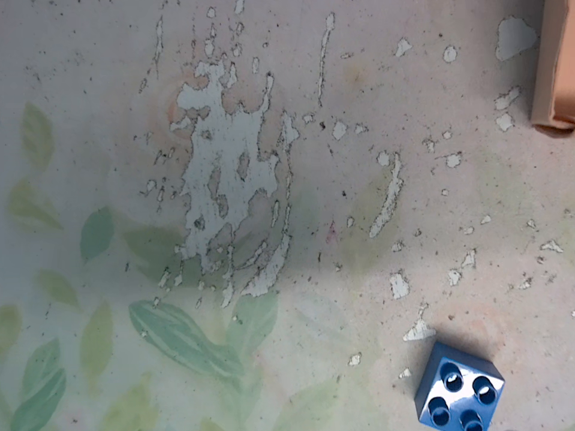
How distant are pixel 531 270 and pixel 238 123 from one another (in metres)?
0.163

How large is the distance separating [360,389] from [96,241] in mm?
152

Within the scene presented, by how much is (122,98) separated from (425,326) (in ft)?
0.613

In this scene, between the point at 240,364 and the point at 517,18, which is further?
the point at 240,364

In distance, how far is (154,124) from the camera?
22.2 centimetres

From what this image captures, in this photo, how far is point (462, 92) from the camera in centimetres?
18.6

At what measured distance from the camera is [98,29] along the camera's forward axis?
0.744 feet

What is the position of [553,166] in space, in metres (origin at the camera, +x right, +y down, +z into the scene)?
(0.131, -0.022, 0.177)

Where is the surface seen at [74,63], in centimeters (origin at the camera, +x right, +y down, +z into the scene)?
(-10.2, -7.1, 23.0)

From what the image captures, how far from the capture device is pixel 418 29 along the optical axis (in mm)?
190

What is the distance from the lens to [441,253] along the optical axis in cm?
19.1

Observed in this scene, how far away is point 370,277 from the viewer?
0.200 metres

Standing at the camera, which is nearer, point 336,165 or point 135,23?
point 336,165

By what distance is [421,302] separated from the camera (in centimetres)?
19.4

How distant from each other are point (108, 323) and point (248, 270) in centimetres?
7.7

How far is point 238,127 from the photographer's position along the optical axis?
0.212 meters

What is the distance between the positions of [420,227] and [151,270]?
13.8 centimetres

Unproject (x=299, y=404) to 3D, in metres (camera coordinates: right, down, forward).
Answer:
(0.008, 0.091, 0.211)

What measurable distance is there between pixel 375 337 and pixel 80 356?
0.501ft

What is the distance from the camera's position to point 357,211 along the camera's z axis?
0.656ft
